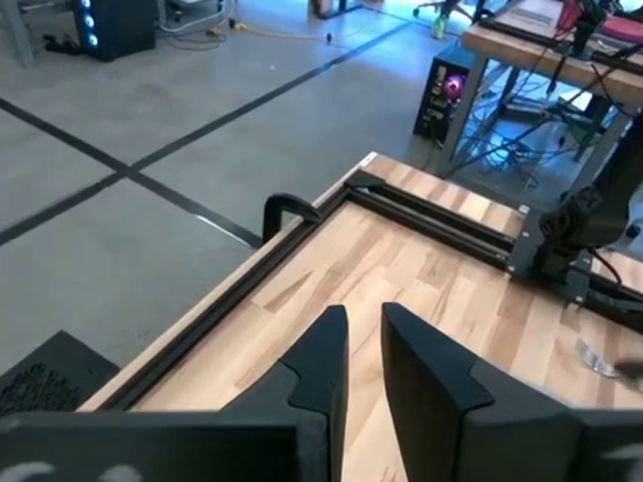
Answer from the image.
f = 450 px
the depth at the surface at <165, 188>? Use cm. Roughly 221.1 centimeters.
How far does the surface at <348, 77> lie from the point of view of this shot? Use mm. Roughly 3528 millimeters.
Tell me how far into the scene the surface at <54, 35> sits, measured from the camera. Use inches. Roughly 132.0 inches.
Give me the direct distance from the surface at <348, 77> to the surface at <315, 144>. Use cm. Roughly 112.1 centimeters.
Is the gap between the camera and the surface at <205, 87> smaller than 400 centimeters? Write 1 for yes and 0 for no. 1
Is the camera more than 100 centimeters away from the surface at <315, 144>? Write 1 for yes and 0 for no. 1
